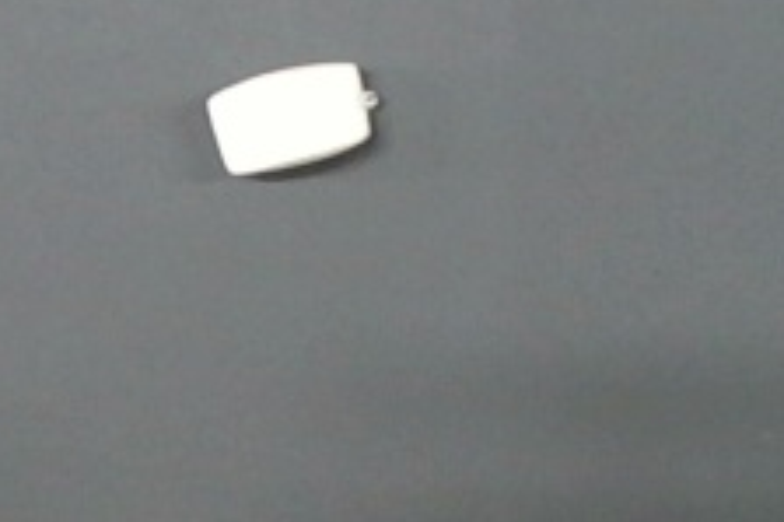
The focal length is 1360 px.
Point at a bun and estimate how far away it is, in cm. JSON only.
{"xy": [295, 117], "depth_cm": 54.5}
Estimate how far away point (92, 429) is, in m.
0.592
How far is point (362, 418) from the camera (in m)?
0.582
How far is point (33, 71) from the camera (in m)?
0.572
